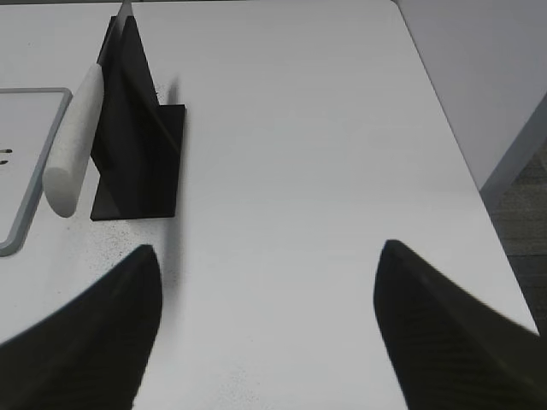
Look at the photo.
- Stitching this image onto the left end of a panorama, would the black stand at column 138, row 145 sit nearer the stitch line than the far edge?
A. no
B. yes
- A
- Which half of the frame is the worse place to drop a tool that must not touch the part of the black stand at column 138, row 145, right or left?
A. right
B. left
- B
